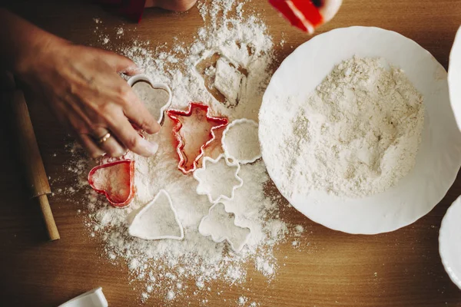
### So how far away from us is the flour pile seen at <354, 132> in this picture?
68.9 cm

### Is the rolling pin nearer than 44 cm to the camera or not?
No

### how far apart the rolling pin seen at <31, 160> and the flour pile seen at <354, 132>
38.4 cm

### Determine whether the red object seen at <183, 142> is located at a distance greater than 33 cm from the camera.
Yes

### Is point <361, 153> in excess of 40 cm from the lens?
Yes

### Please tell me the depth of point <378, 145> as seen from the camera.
68.4 cm

